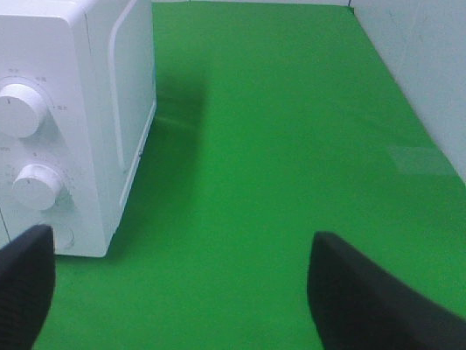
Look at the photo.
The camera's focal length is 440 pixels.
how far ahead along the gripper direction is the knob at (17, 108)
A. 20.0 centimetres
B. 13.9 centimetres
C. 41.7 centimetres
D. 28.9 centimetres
A
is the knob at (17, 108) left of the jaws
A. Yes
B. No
A
